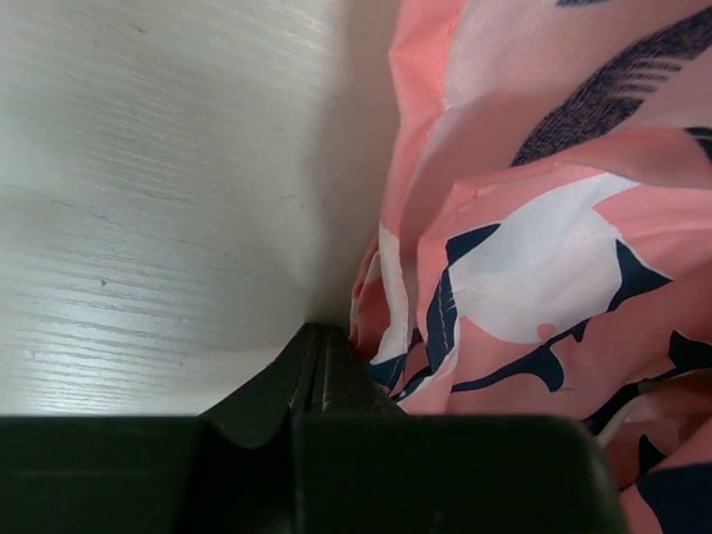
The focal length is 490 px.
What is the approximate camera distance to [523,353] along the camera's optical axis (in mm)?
147

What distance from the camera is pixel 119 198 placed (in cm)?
10.0

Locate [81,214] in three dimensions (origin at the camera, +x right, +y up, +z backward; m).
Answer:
(-0.057, 0.011, -0.101)

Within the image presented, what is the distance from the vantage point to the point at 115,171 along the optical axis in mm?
95

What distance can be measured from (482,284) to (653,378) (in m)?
0.07

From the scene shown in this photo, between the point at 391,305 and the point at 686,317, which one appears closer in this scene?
the point at 391,305

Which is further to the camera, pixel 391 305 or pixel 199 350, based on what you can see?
pixel 199 350

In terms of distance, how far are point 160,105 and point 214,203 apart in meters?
0.02

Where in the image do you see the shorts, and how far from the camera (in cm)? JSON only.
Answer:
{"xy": [549, 251], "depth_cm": 12.2}

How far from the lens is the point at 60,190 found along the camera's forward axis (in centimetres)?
9.6

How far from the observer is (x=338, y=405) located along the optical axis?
0.08m

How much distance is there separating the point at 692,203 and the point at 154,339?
142mm

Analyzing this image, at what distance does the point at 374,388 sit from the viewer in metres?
0.09

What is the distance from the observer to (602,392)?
5.91 inches

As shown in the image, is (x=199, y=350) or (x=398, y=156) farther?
(x=199, y=350)

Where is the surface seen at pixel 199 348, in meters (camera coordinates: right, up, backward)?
(-0.047, -0.024, -0.144)

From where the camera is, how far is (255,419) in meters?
0.08

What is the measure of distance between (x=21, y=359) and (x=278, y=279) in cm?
7.7
